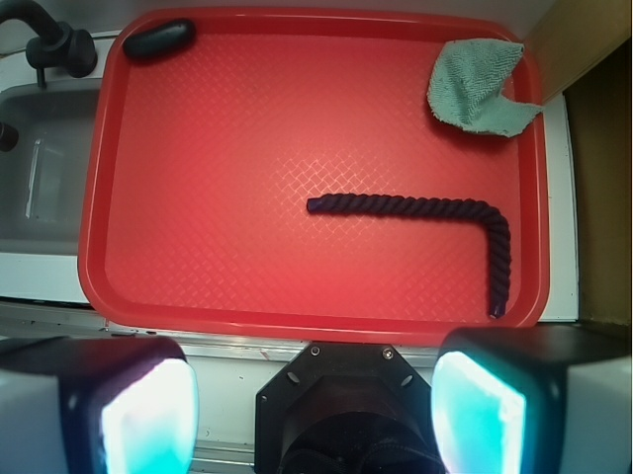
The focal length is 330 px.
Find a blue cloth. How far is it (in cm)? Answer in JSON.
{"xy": [475, 83], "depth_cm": 27.4}
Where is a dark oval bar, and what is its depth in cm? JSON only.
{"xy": [159, 40], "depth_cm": 29.7}
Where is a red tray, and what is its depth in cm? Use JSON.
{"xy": [219, 197], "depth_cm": 29.5}
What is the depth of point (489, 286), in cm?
28.0
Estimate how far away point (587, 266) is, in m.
0.27
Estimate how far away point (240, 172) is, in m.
0.30
